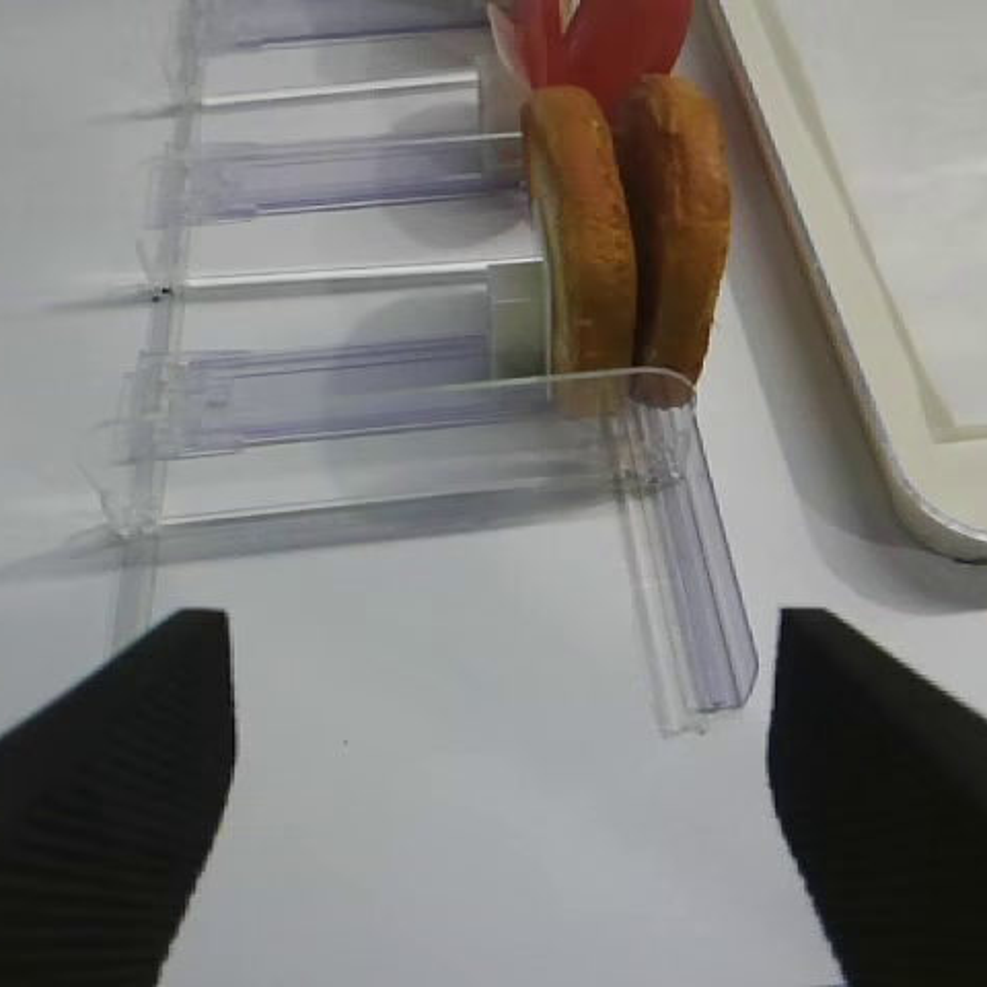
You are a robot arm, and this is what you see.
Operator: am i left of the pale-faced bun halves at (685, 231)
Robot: yes
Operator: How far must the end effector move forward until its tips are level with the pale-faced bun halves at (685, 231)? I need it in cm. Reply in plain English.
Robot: 16.0 cm in the pointing direction.
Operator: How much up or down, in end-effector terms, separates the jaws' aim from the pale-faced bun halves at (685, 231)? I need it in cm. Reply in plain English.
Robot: Should be 2.7 cm up.
